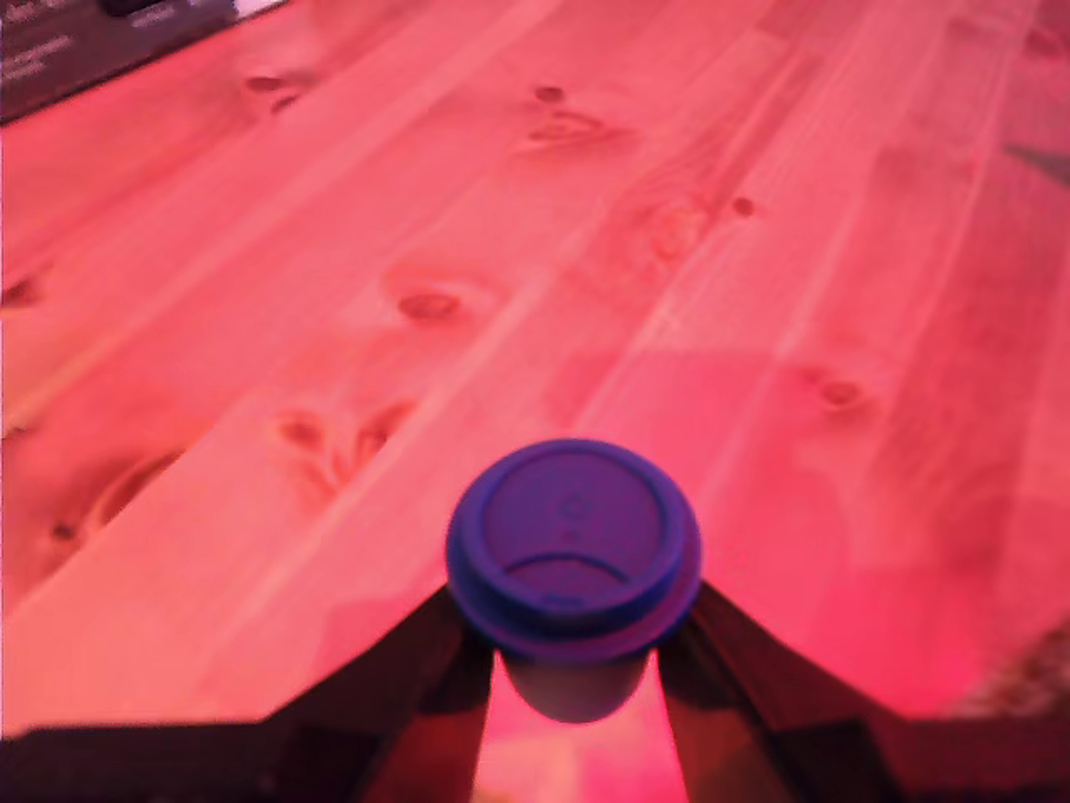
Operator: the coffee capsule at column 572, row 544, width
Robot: I'd say 3.5 cm.
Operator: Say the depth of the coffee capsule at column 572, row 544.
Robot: 10.1 cm, roughly.
